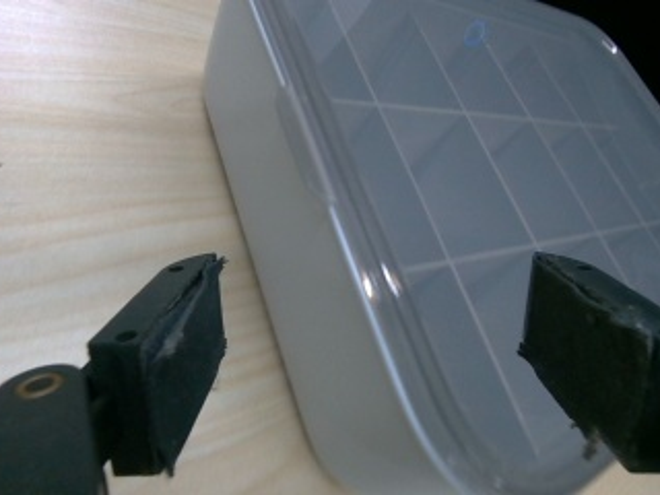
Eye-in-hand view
distance from camera to point x=38, y=289? Give it in cm.
Point x=38, y=289 has a depth from the camera of 15.8 centimeters.
distance from camera to point x=234, y=135? Give it in cm.
Point x=234, y=135 has a depth from the camera of 19.3 centimeters.
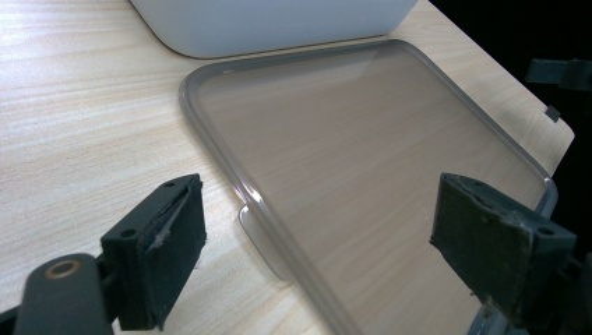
distance from camera to the lid near x=363, y=173? Give it in cm.
The lid near x=363, y=173 has a depth from the camera of 21.2 centimeters.
distance from camera to point x=70, y=91? Give it in cm.
Point x=70, y=91 has a depth from the camera of 15.7 centimeters.
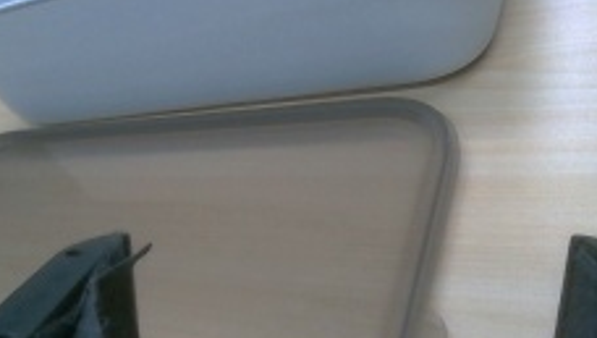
distance from camera to the lid near x=171, y=265? Give it in cm.
The lid near x=171, y=265 has a depth from the camera of 23.2 centimeters.
distance from camera to the white box near x=263, y=17? Give it in cm.
The white box near x=263, y=17 has a depth from the camera of 25.0 centimeters.
